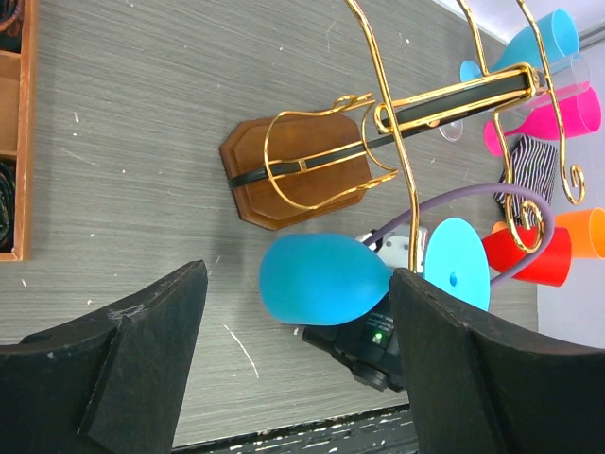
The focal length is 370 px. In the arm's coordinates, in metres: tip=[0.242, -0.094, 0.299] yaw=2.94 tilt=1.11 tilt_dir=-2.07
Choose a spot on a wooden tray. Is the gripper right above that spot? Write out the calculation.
Wooden tray: at (17, 66)
Spot straight below the gripper: (162, 276)
Gap right in the image ≈ -0.140 m
Gap up in the image ≈ 0.179 m
Image right, in the arm's axes = (cos(yaw), sin(yaw)) = (cos(2.94), sin(2.94)) = (-0.980, 0.200)
Image up, in the arm's axes = (-sin(yaw), cos(yaw)) = (-0.200, -0.980)
Move = gap right × image right + gap up × image up = -0.140 × (-0.980, 0.200) + 0.179 × (-0.200, -0.980) = (0.101, -0.203) m
Target = tip + move = (0.242, -0.094) + (0.101, -0.203) = (0.343, -0.297) m
Length of the move = √(0.101² + (-0.203)²) = 0.227 m
Lined up (within 0.02 m)? 0.227 ≥ 0.02, so no
